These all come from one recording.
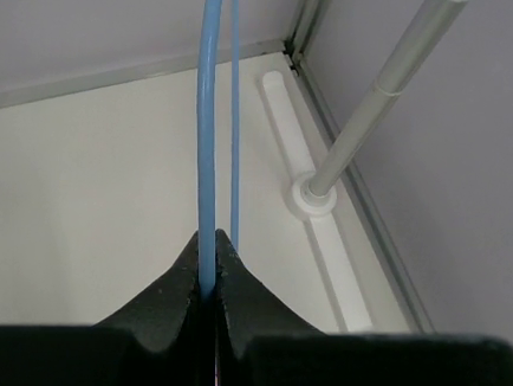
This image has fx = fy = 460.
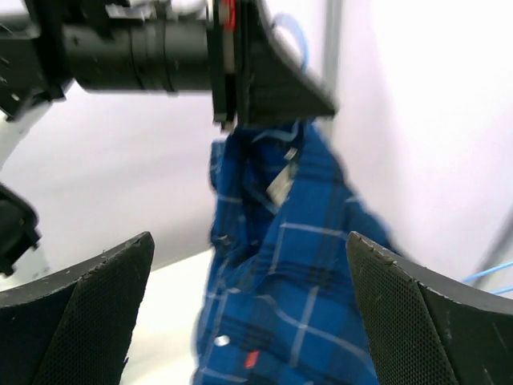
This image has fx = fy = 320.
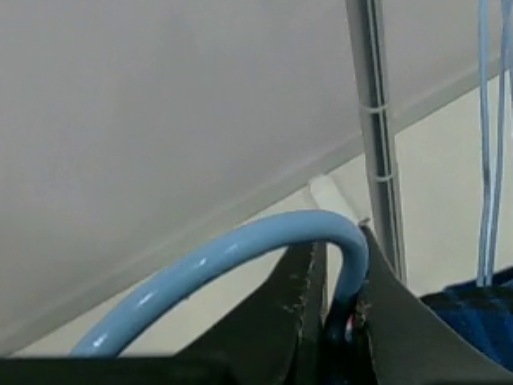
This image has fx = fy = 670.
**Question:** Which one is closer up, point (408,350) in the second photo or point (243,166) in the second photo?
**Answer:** Point (408,350) in the second photo

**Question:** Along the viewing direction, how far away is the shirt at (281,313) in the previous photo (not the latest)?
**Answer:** Roughly 32.4 cm

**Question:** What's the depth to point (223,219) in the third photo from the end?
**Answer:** Roughly 56.4 cm

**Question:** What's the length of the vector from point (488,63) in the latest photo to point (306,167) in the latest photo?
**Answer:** Roughly 26.3 cm

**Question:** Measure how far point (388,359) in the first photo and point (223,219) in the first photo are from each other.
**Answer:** Roughly 53.2 cm

